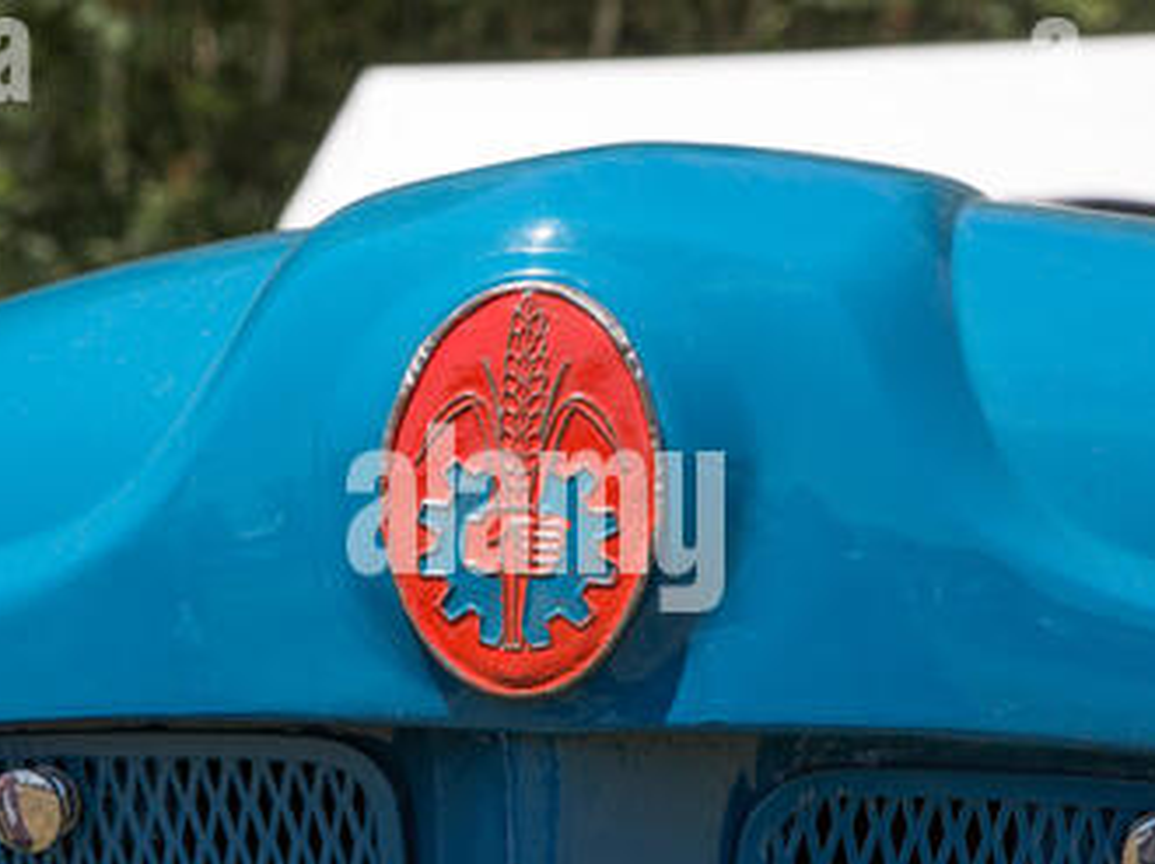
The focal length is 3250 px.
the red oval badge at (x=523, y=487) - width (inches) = 2.8
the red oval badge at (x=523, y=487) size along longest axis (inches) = 4.4
